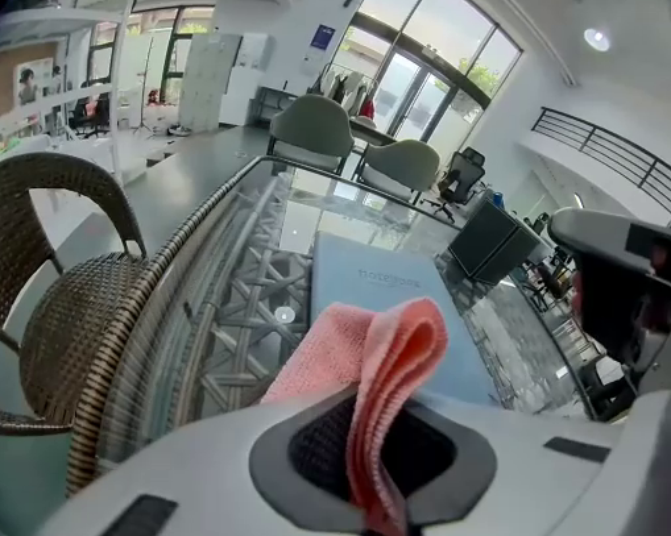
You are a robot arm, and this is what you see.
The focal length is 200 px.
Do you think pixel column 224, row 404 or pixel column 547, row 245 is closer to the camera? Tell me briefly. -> The closer one is pixel column 224, row 404.
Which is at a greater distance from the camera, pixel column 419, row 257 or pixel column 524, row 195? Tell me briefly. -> Pixel column 524, row 195, it's more distant.
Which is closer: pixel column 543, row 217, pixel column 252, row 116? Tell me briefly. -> It's pixel column 543, row 217.
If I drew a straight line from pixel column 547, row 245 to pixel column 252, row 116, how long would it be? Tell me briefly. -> 539 cm
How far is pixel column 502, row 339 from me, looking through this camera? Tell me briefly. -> That's 22 cm.
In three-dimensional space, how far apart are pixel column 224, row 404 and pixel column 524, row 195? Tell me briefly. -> Looks like 728 cm.
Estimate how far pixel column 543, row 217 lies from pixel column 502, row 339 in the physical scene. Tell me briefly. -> I'd say 388 cm.
